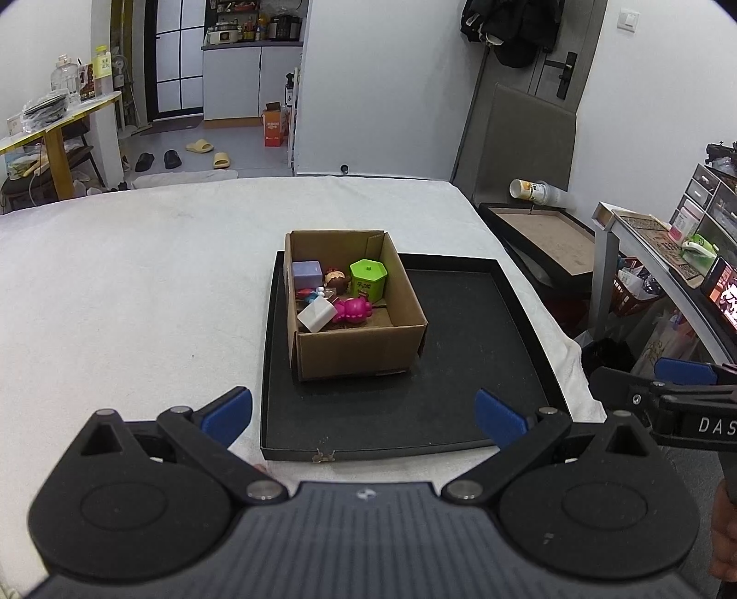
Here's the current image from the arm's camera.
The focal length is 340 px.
true distance pixel [154, 140] to pixel [559, 52]: 2.7 meters
nearest to cam (pixel [424, 90]|pixel [533, 165]): pixel [533, 165]
depth at pixel [279, 26]: 2.0 meters
estimated depth of pixel [154, 140]: 2.1 meters
real distance pixel [212, 302] to pixel [533, 165]: 1.0 meters
